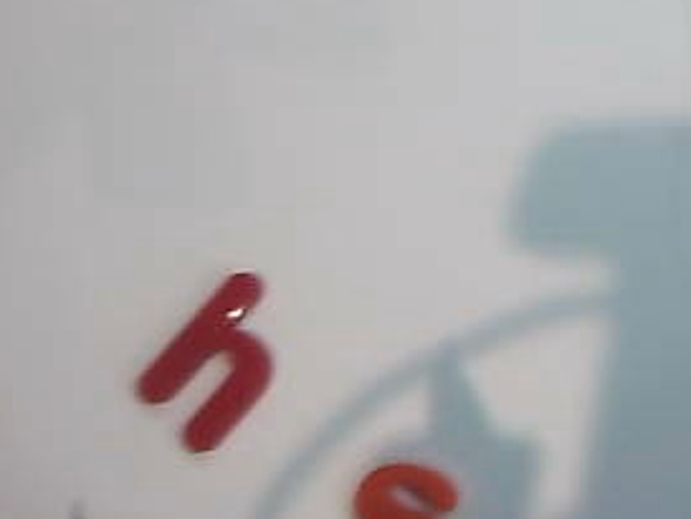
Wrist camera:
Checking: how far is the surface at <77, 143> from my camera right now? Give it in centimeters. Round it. 26
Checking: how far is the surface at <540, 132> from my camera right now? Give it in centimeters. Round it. 23
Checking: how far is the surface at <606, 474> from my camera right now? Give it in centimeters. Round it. 22
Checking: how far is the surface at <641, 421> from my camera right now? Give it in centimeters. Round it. 22
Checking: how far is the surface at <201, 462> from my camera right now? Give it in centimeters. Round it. 23
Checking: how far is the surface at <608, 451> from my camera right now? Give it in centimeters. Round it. 22
